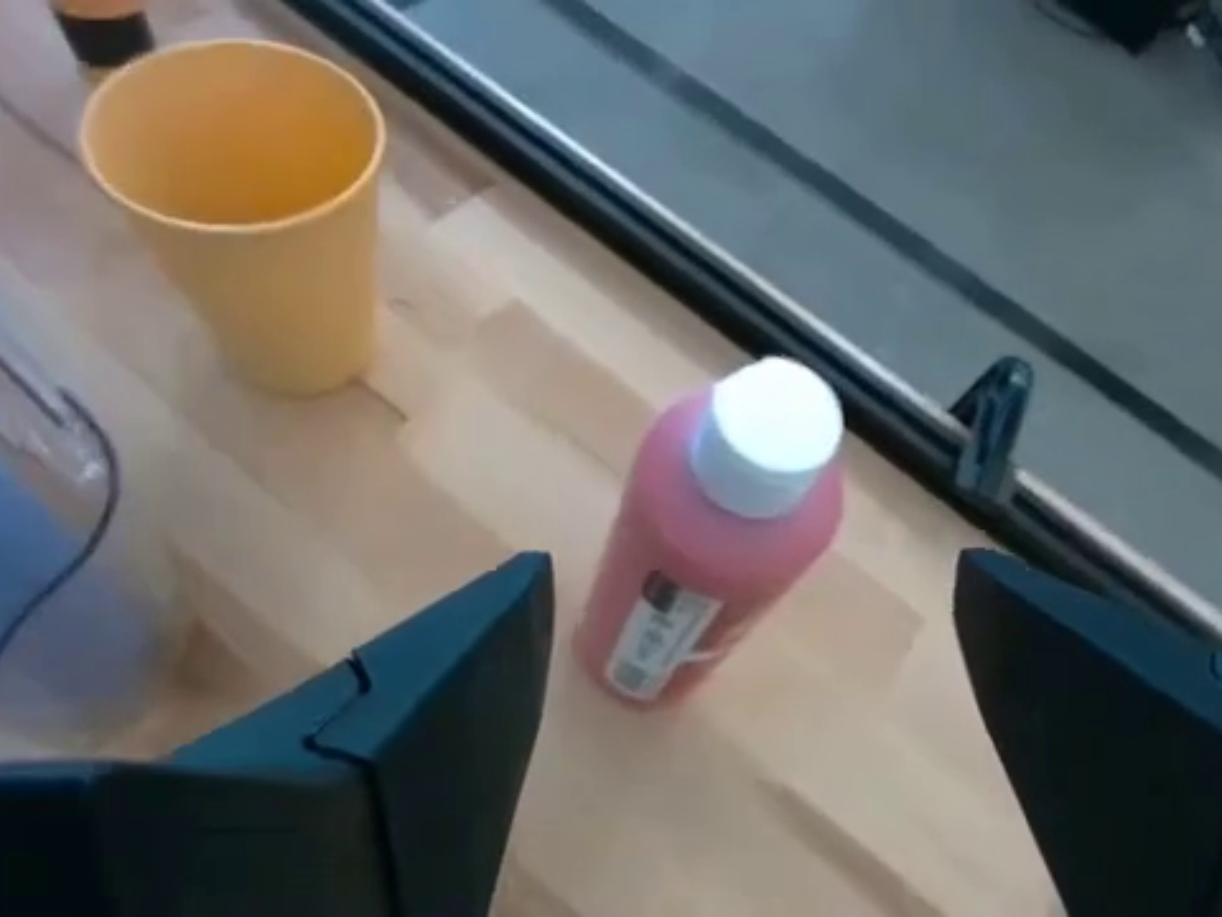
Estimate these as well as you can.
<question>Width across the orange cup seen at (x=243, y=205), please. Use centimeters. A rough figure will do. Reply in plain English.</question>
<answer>Around 8 centimetres, I'd say.</answer>
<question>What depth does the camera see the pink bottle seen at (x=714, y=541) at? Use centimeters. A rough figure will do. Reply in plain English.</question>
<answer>Depth: 18 centimetres.</answer>
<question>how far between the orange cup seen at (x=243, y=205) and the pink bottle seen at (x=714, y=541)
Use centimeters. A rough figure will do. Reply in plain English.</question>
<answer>Roughly 23 centimetres in a straight line.</answer>
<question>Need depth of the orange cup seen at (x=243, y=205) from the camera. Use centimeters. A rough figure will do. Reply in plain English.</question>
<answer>About 29 centimetres.</answer>
